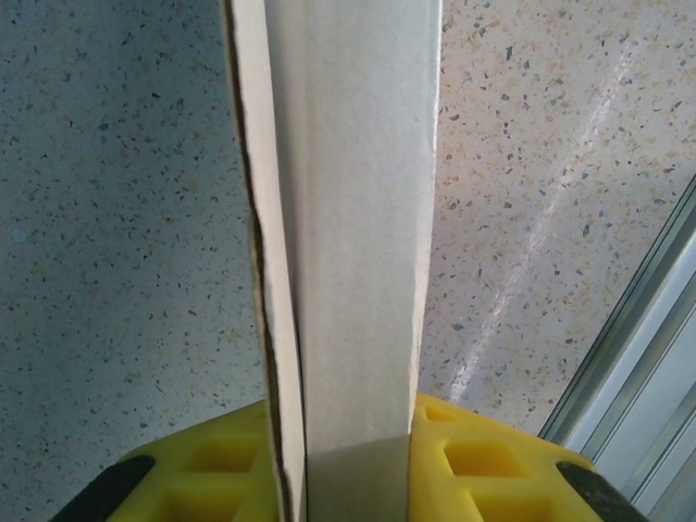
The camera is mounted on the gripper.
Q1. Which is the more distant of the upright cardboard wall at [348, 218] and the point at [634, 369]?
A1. point at [634, 369]

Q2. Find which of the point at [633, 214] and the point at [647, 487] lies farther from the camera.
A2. point at [647, 487]

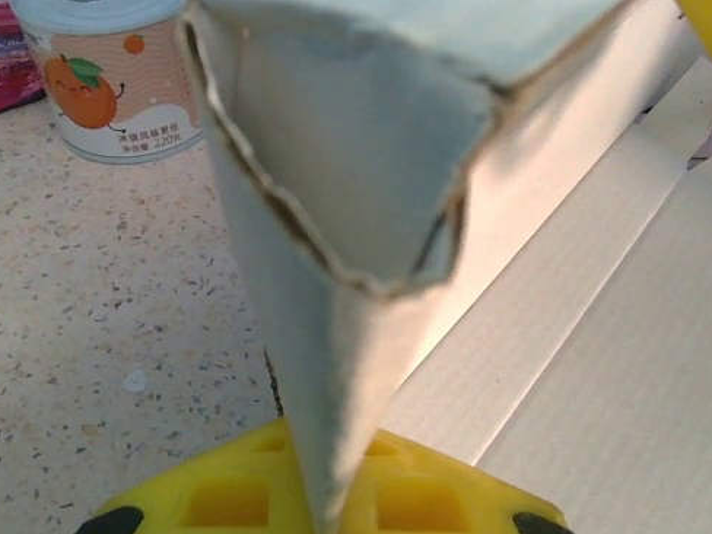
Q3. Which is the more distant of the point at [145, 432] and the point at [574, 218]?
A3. point at [574, 218]

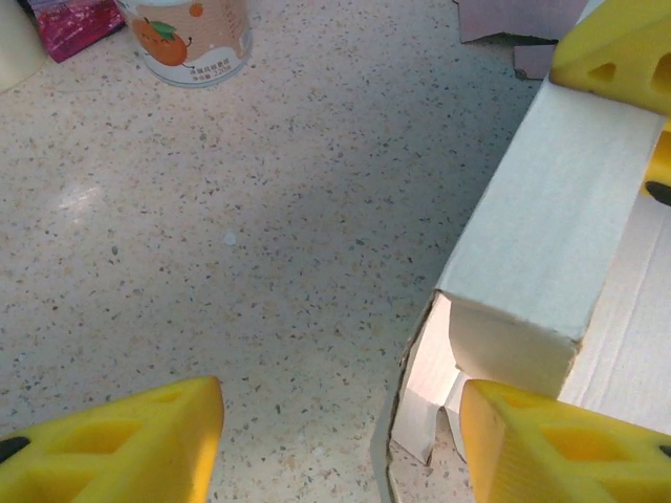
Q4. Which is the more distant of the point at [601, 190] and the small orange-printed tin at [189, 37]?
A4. small orange-printed tin at [189, 37]

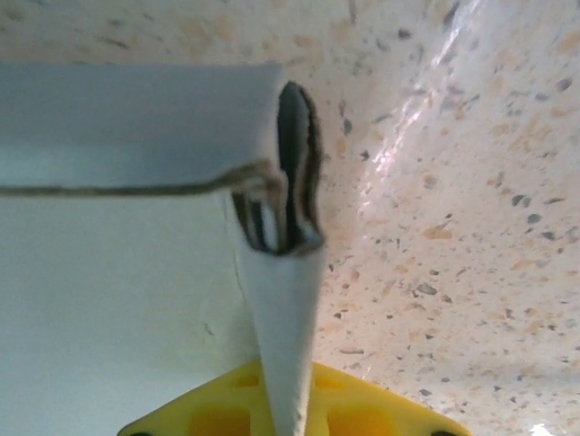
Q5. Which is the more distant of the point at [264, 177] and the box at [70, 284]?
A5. box at [70, 284]

